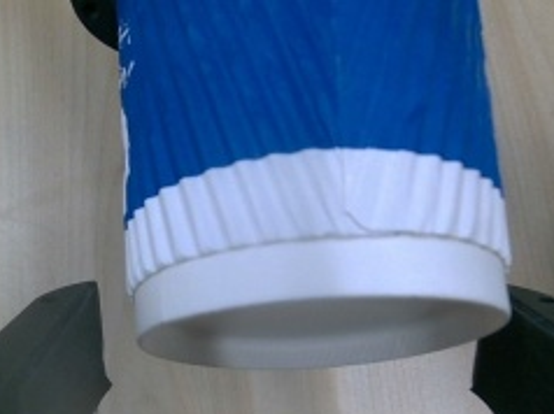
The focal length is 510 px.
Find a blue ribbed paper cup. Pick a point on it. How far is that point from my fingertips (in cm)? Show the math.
Where the fingertips would meet: pixel (283, 307), depth ≈ 11.2 cm
Blue ribbed paper cup: pixel (317, 231), depth ≈ 5.9 cm
Forward = object depth - fingertip depth = 5.9 - 11.2 = -5.3 cm
Right of the fingertips ≈ 0.0 cm
Down from the fingertips ≈ -1.2 cm
Straight-line distance = √(forward² + right² + down²) = √((-5.3)² + 0.0² + (-1.2)²) = 5.4 cm
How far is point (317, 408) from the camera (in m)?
0.172
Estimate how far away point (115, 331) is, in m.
0.176
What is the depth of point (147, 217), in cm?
6.9
